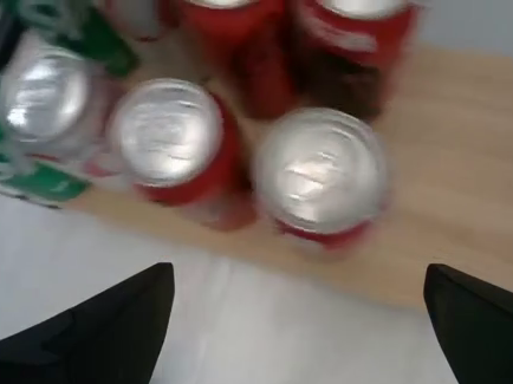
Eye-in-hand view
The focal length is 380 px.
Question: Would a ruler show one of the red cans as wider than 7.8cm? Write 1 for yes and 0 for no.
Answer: 0

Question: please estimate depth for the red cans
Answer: Approx. 16.1cm

